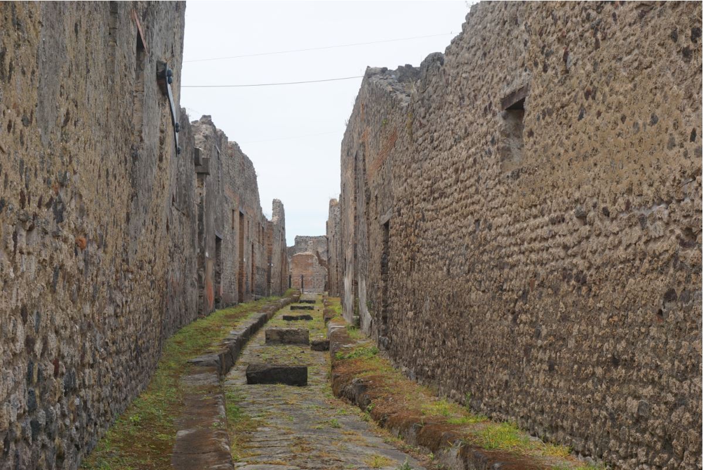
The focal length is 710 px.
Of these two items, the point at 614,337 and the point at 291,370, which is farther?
the point at 291,370

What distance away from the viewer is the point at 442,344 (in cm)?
663

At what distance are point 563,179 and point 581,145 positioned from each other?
0.92ft

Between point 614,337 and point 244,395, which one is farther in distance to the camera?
point 244,395

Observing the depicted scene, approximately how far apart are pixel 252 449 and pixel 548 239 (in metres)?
2.59

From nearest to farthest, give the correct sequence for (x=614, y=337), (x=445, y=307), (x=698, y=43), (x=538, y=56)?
1. (x=698, y=43)
2. (x=614, y=337)
3. (x=538, y=56)
4. (x=445, y=307)

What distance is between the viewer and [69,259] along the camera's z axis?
3684 mm

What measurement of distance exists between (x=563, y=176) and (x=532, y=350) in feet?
3.92

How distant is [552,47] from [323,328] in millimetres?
11237

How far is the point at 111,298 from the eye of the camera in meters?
4.84

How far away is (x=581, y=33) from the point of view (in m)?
4.20

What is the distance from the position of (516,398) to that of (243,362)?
5.76 meters

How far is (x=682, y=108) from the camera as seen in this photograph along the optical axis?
3.30 m

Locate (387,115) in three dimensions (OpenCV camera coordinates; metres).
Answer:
(0.48, -1.61, 9.64)

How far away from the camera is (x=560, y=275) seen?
4.43m

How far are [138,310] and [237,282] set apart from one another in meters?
14.3

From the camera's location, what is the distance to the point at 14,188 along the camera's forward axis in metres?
2.74

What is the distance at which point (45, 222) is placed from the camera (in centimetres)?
322

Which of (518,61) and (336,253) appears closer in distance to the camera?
(518,61)

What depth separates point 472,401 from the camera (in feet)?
19.0

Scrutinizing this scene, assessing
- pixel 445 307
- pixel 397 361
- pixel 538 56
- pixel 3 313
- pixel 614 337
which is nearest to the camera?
pixel 3 313

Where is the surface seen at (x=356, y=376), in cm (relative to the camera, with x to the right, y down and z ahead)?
(6, 153, 767)

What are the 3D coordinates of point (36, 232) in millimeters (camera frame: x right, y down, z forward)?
(-1364, -10, 3080)
